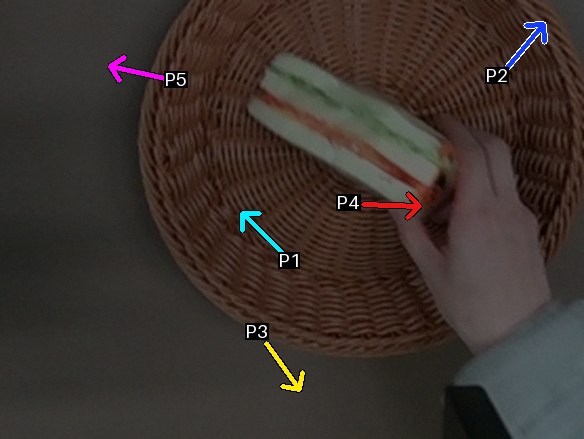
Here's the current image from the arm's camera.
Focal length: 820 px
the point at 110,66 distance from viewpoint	55.6 cm.
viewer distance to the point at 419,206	46.3 cm.
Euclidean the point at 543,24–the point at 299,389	33.1 cm.
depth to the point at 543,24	49.6 cm.
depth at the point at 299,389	64.8 cm.
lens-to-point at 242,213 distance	58.3 cm.
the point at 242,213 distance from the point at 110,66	13.8 cm.
